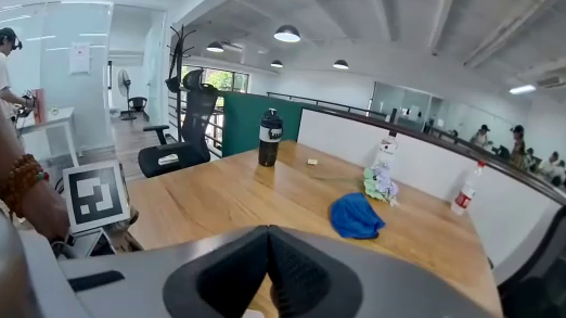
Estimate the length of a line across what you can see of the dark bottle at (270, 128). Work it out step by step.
Actual size ≈ 21.1 cm
Edges: (267, 165), (273, 109)
Apparent size = √((273 − 267)² + (165 − 109)²) = 56 px
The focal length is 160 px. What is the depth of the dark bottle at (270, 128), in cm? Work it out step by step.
Depth = focal length × actual size ÷ apparent size = 160 × 21.1 ÷ 56 = 60.3 cm
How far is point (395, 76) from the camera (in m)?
4.058
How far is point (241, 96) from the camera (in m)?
1.169
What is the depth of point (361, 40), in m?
4.374
